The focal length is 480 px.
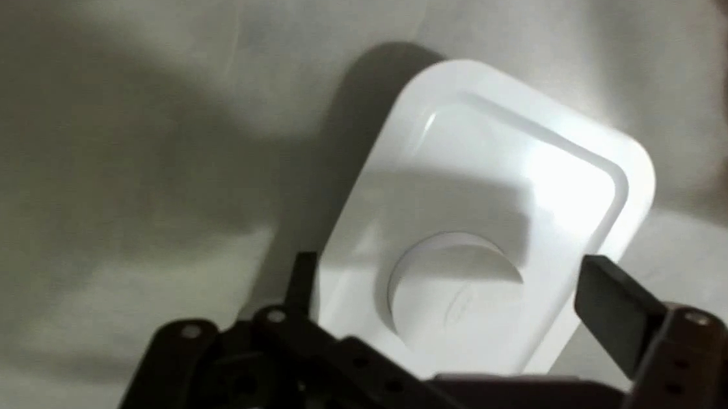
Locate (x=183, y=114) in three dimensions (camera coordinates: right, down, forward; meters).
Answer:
(-0.070, -0.035, 0.187)

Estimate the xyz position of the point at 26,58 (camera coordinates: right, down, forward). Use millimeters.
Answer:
(-124, -53, 177)

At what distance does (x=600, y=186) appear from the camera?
0.597 ft

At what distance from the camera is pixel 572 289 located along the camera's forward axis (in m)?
0.197

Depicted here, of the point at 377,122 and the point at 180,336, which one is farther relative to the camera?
the point at 377,122

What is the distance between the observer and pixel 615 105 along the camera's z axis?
199 millimetres

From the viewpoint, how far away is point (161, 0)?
0.575 feet

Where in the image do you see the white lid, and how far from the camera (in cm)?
(487, 207), 18.1 cm

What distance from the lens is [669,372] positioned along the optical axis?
89 millimetres

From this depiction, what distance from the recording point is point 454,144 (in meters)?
0.172

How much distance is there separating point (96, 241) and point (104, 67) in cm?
7.1

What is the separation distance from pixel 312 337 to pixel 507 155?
10.6 centimetres

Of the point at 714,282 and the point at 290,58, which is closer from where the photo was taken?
the point at 290,58

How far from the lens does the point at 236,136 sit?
191mm

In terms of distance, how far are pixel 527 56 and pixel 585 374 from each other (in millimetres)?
160

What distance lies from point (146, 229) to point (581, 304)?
0.170 meters

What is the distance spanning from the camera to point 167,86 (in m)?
0.184

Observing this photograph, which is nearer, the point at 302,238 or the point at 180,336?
the point at 180,336
